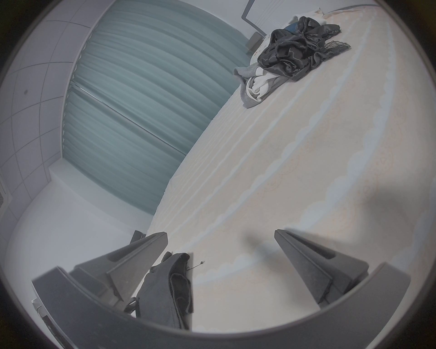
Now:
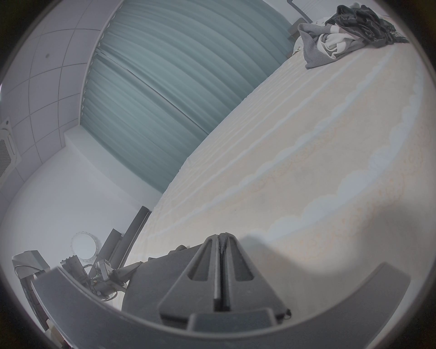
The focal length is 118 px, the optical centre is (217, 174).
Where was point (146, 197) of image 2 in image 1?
[137, 221]
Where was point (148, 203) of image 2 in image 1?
[140, 227]
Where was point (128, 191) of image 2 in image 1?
[118, 218]
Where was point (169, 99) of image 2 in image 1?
[145, 127]
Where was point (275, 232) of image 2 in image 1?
[197, 237]
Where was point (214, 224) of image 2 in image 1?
[182, 236]
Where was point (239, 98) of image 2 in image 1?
[208, 118]
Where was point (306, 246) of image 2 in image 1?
[202, 242]
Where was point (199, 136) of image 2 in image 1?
[177, 157]
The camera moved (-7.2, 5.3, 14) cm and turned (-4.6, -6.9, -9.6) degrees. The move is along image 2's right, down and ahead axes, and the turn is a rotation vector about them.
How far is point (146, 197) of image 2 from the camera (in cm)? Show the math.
In image 1: (137, 221)
Lens distortion: too large to triangulate
Estimated depth ≈ 201.2 cm
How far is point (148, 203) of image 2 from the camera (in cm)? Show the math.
In image 1: (140, 227)
Lens distortion: too large to triangulate
Estimated depth ≈ 198.6 cm
